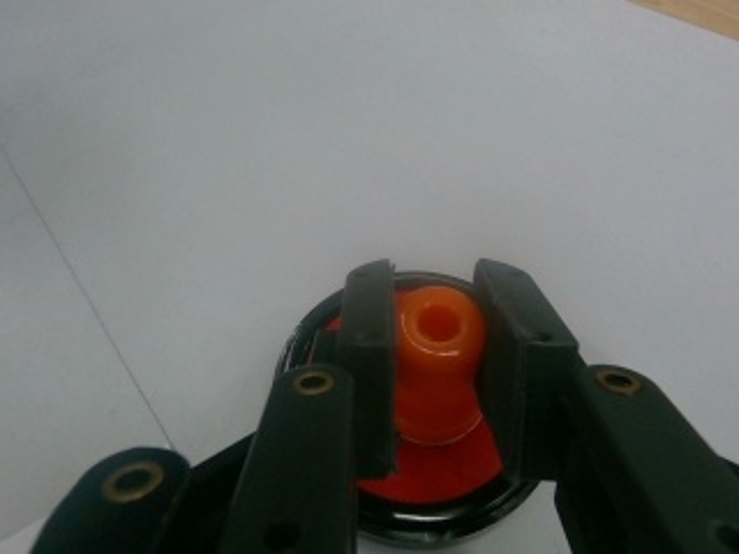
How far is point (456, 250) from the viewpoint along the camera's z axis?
0.527ft

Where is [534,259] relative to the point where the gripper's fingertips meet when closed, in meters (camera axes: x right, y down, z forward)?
(0.039, -0.012, 0.045)

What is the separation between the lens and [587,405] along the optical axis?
0.065 meters

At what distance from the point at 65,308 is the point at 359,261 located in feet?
0.293

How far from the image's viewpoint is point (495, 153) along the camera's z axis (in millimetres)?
189

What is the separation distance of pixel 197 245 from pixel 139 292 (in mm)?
23

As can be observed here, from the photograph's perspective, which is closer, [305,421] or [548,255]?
[305,421]

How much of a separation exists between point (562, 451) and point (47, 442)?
123mm

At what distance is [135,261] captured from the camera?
0.164 m

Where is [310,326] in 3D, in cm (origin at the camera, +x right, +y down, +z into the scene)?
(-1.3, 1.1, 11.6)

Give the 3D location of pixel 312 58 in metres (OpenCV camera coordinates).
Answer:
(-0.026, -0.103, 0.237)

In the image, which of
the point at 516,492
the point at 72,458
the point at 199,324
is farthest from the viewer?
the point at 199,324

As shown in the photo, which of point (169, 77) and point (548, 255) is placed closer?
point (548, 255)

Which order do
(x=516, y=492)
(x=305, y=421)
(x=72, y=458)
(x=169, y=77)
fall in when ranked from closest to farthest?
(x=305, y=421)
(x=516, y=492)
(x=72, y=458)
(x=169, y=77)

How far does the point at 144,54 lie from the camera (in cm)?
24.5

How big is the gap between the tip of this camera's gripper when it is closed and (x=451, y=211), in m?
0.068

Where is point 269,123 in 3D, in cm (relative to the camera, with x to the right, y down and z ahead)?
(-4.1, -6.3, 20.7)

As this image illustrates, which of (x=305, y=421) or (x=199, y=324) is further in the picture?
(x=199, y=324)

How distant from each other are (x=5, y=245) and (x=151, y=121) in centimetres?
7.4

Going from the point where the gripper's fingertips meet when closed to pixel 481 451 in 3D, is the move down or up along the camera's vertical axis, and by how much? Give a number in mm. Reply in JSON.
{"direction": "down", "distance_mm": 26}

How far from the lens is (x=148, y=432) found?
12.9cm

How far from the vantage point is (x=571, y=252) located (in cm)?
15.8

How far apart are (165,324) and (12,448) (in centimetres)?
4.6

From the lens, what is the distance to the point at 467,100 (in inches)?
8.34

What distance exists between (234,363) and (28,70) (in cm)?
19.8

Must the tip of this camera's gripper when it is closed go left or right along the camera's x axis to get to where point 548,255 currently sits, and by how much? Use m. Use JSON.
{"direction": "right", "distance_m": 0.044}

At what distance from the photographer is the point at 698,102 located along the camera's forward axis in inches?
8.10
